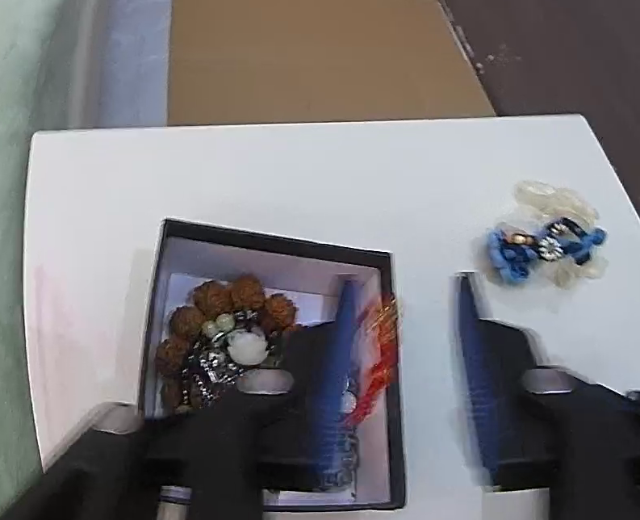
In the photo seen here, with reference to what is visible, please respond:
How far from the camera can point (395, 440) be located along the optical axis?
0.643 feet

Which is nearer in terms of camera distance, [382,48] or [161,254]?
[161,254]

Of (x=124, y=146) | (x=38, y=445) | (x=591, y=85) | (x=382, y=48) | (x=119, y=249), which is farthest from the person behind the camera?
(x=382, y=48)

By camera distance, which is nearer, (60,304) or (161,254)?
(161,254)

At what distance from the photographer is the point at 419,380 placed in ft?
0.874

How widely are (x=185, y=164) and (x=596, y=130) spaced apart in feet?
2.496

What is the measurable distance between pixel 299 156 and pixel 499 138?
16.2 centimetres

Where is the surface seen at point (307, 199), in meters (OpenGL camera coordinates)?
(-0.008, 0.036, -0.296)

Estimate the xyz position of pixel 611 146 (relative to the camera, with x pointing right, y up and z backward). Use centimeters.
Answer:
(50.0, 18.3, -73.3)

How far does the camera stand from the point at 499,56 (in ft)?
3.177

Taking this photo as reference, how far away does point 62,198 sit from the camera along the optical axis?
9.97 inches

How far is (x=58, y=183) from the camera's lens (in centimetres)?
25.5

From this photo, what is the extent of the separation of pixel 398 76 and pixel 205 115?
42.3cm

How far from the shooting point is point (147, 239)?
0.260 metres

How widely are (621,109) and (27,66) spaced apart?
83.8 centimetres

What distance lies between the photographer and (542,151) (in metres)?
0.362

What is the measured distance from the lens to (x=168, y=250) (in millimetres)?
219

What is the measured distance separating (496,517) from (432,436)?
0.062 m

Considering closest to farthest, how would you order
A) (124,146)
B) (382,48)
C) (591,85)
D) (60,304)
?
1. (60,304)
2. (124,146)
3. (591,85)
4. (382,48)

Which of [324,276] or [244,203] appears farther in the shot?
[244,203]

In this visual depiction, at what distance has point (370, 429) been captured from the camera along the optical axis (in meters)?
0.233

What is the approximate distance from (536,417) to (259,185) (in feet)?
0.776

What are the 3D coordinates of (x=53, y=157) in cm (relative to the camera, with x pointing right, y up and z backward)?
(-16.0, 5.2, -26.0)
